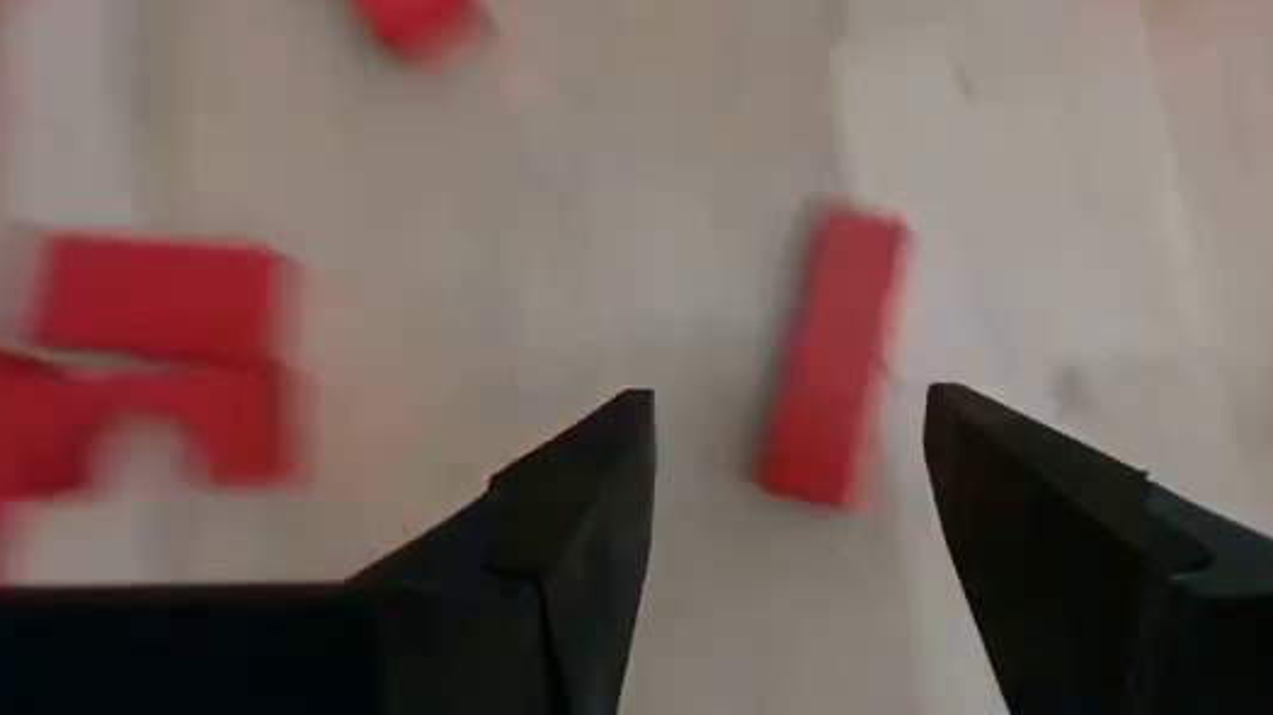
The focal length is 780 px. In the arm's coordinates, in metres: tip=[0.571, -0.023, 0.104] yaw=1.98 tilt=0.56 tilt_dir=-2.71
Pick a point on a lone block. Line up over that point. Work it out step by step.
Lone block: pixel (828, 350)
Where the gripper would land: (767, 429)
Offset right in the picture ≈ 0.016 m
Offset up in the picture ≈ 0.018 m
Picture right, in the arm's axes = (cos(yaw), sin(yaw)) = (cos(1.98), sin(1.98)) = (-0.398, 0.917)
Picture up, in the arm's axes = (-sin(yaw), cos(yaw)) = (-0.917, -0.398)
Move = offset right × picture right + offset up × picture up = 0.016 × (-0.398, 0.917) + 0.018 × (-0.917, -0.398) = (-0.023, 0.008) m
New position = tip + move = (0.571, -0.023) + (-0.023, 0.008) = (0.548, -0.015) m
Length of the move = √((-0.023)² + 0.008²) = 0.024 m
Lined up before moving (within 0.02 m)? 0.024 ≥ 0.02, so no
